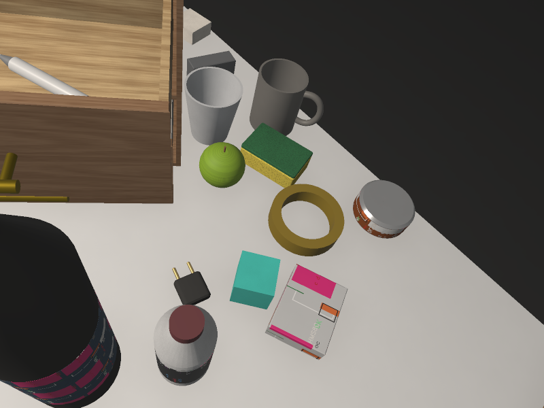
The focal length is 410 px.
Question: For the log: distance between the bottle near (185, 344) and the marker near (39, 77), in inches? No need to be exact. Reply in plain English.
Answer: It's about 13 inches.

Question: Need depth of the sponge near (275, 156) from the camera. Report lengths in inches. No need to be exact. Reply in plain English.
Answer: Depth: 23 inches.

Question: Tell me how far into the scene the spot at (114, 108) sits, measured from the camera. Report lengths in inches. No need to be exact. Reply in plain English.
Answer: 12 inches.

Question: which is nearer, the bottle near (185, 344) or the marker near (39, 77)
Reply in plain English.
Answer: The bottle is the nearer one.

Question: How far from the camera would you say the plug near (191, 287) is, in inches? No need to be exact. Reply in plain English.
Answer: I'd estimate 19 inches.

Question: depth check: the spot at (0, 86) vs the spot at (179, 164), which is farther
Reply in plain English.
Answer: The spot at (179, 164) is the more distant one.

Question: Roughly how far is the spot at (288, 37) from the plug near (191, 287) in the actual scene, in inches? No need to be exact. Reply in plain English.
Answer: Approximately 73 inches.

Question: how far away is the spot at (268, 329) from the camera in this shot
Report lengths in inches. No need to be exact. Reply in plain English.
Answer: Its depth is about 19 inches.

